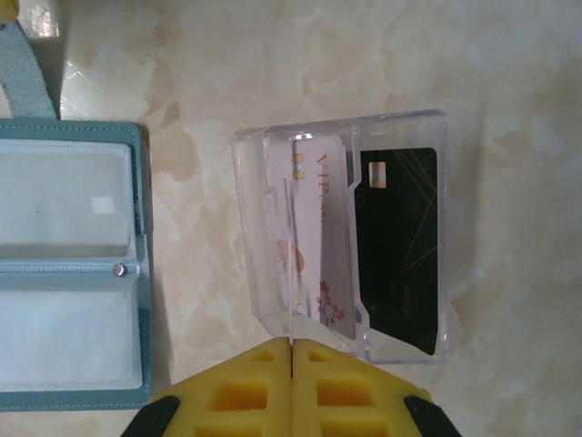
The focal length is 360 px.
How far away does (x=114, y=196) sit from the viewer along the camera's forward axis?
0.180m

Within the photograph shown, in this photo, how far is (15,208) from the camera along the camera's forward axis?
17.7 cm

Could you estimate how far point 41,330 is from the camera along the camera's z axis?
18.0cm

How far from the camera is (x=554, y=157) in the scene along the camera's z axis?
0.199 metres

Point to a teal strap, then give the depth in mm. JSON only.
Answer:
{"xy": [27, 64], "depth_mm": 165}

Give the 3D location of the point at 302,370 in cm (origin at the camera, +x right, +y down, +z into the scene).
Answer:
(0.2, 3.0, 7.3)

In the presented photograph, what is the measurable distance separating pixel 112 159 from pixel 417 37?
0.544 ft

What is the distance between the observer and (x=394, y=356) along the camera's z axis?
0.717ft

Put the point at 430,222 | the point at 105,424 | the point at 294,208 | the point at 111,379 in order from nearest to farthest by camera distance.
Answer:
the point at 430,222
the point at 294,208
the point at 111,379
the point at 105,424

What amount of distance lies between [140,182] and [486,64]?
0.625 feet

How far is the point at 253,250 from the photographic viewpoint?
0.651 ft

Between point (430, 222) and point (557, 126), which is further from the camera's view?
point (557, 126)

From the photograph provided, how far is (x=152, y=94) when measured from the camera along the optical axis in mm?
179

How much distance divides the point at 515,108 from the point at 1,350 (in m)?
0.300

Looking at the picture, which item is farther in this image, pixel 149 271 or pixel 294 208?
pixel 149 271

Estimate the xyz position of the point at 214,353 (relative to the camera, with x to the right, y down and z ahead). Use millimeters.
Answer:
(-45, 77, 211)

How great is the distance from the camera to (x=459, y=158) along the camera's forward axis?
0.641 feet

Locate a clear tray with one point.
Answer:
[400,118]

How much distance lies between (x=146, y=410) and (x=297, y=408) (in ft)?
0.084
